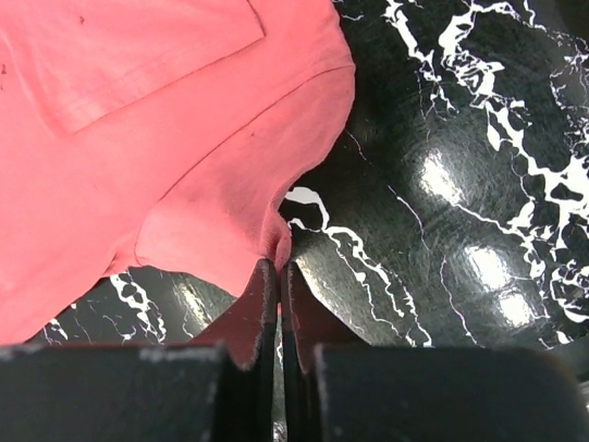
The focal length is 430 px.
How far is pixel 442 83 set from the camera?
0.874 ft

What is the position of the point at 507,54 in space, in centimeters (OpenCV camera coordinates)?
(12.8, -9.9, 25.5)

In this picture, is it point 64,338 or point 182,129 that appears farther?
point 64,338

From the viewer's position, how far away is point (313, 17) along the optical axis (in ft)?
0.90

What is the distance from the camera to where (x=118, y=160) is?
330mm

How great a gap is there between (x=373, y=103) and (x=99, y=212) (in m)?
0.23

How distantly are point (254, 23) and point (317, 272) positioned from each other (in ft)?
0.58

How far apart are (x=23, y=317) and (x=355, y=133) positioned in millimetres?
344

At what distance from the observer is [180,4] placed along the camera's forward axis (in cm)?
29.2

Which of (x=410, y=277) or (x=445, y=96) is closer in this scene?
(x=445, y=96)

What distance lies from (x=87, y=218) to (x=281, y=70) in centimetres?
20.0

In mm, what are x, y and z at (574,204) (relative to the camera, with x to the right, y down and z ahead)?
(172, -10, 263)

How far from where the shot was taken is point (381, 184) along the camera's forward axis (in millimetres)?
289

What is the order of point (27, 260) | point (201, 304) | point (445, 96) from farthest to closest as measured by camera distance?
point (27, 260) → point (201, 304) → point (445, 96)

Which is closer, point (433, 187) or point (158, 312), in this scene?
point (433, 187)

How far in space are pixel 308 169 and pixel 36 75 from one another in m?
0.24

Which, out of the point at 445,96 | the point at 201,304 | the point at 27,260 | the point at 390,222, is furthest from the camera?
the point at 27,260

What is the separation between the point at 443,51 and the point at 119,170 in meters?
0.25

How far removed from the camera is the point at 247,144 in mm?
299

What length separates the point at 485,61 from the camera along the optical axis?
0.26m

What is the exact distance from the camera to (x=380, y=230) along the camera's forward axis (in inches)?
11.62

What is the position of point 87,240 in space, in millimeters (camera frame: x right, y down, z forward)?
(-174, 16, 353)

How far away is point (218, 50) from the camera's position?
293 mm
